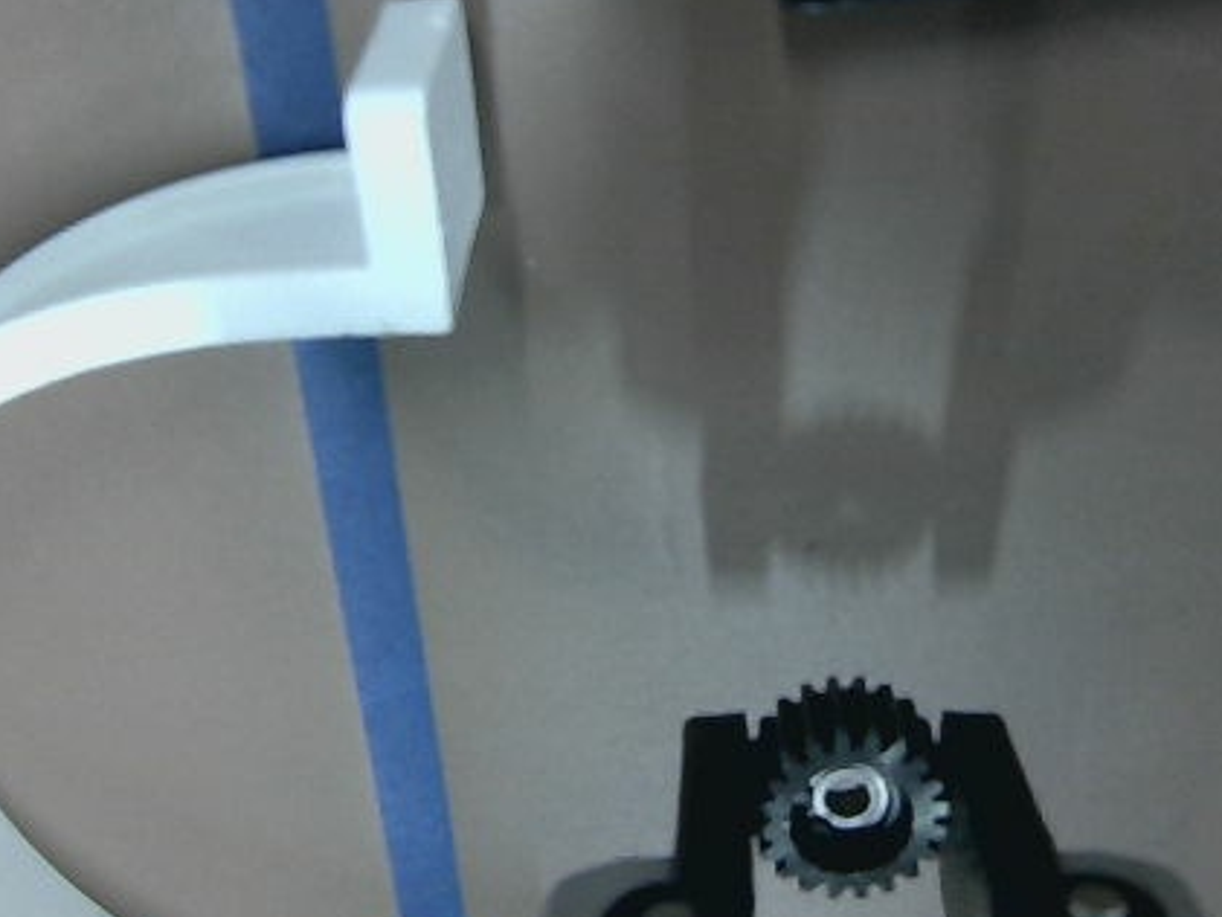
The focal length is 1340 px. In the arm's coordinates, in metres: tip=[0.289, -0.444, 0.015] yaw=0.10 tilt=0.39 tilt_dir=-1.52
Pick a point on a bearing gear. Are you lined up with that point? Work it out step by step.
Bearing gear: pixel (843, 811)
Where the gripper would land: (843, 797)
Offset right in the picture ≈ -0.001 m
Offset up in the picture ≈ 0.003 m
Picture right, in the arm's axes = (cos(yaw), sin(yaw)) = (cos(0.10), sin(0.10)) = (0.995, 0.100)
Picture up, in the arm's axes = (-sin(yaw), cos(yaw)) = (-0.100, 0.995)
Move = offset right * picture right + offset up * picture up = -0.001 * (0.995, 0.100) + 0.003 * (-0.100, 0.995) = (-0.001, 0.003) m
Goal = tip + move = (0.289, -0.444) + (-0.001, 0.003) = (0.288, -0.441) m
Length of the move = sqrt((-0.001)^2 + 0.003^2) = 0.003 m
Lined up (within 0.02 m)? 0.003 < 0.02, so yes
